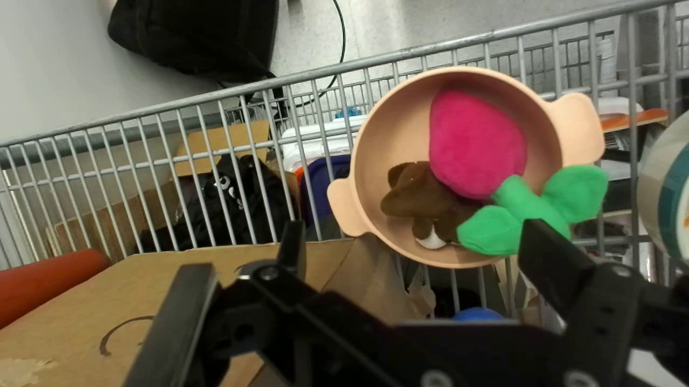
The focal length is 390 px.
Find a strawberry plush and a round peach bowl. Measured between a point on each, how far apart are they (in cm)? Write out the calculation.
Strawberry plush: at (476, 142), depth ≈ 21.3 cm
Round peach bowl: at (371, 131), depth ≈ 23.8 cm
Offset in the image plane ≈ 5.6 cm
Depth offset = 23.8 − 21.3 = 2.5 cm
Total distance = √(offset in the image plane² + depth offset²) = √(5.6² + 2.5²) = 6.1 cm
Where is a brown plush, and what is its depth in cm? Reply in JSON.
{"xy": [425, 199], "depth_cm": 22.4}
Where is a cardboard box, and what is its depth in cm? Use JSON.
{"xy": [79, 308], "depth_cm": 26.1}
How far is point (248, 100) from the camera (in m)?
0.964
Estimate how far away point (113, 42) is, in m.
0.716
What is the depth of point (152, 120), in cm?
74.8
